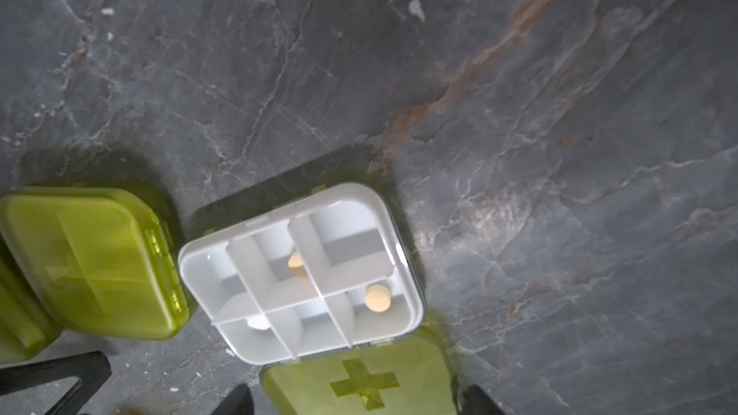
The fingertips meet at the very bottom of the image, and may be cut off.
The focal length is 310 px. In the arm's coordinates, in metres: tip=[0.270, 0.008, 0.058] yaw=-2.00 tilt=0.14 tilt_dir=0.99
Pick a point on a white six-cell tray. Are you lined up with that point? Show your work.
White six-cell tray: pixel (300, 270)
Spot straight below the gripper: (378, 301)
Error right in the image ≈ -0.035 m
Error up in the image ≈ 0.011 m
Image right, in the arm's axes = (cos(yaw), sin(yaw)) = (cos(-2.00), sin(-2.00)) = (-0.416, -0.909)
Image up, in the arm's axes = (-sin(yaw), cos(yaw)) = (0.909, -0.416)
Move = error right × image right + error up × image up = -0.035 × (-0.416, -0.909) + 0.011 × (0.909, -0.416) = (0.025, 0.027) m
New position = tip + move = (0.270, 0.008) + (0.025, 0.027) = (0.295, 0.035) m
Distance to move = √(0.025² + 0.027²) = 0.037 m
Lined up (within 0.02 m)? 0.037 ≥ 0.02, so no
